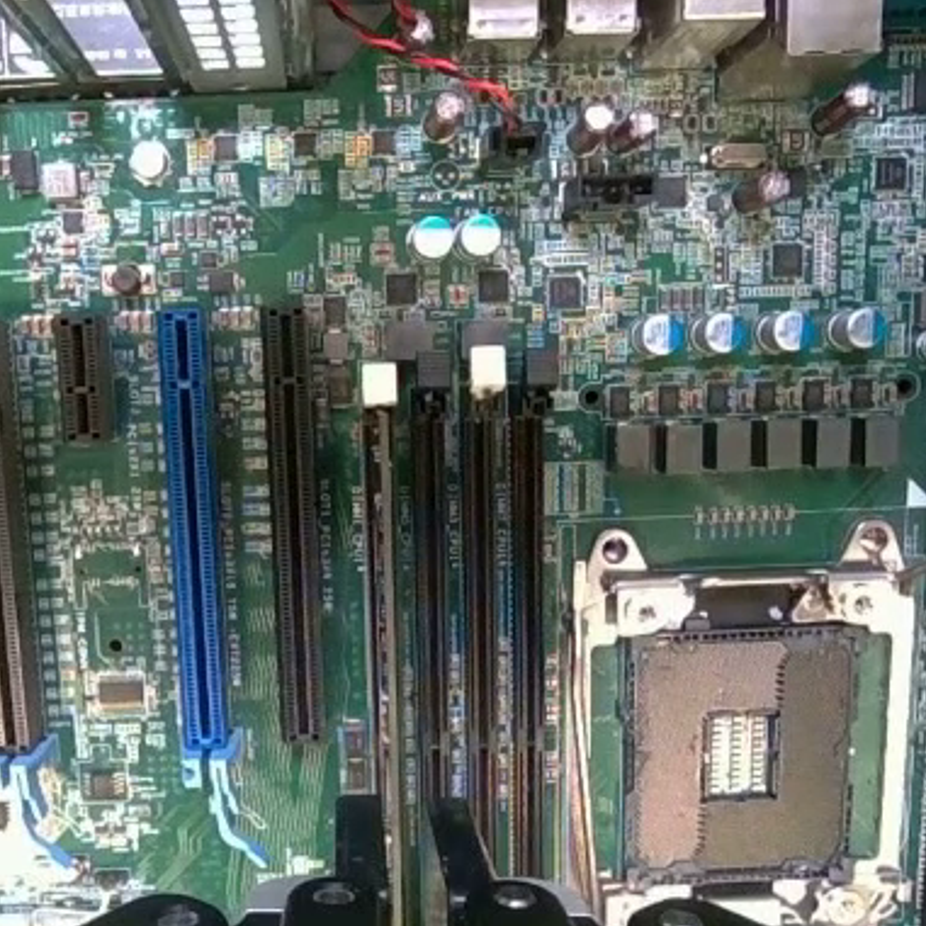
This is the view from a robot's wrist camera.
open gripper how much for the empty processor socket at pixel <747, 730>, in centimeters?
Something like 5.0 cm.
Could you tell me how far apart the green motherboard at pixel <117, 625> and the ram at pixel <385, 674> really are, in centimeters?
I'd say 5.9 cm.
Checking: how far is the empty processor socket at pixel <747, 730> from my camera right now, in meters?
Estimated at 0.210 m.
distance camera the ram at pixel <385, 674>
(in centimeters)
Maybe 20.6 cm.
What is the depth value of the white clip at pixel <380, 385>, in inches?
7.1 in from the camera.
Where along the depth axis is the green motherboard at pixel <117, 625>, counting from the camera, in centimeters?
20.7 cm or so.
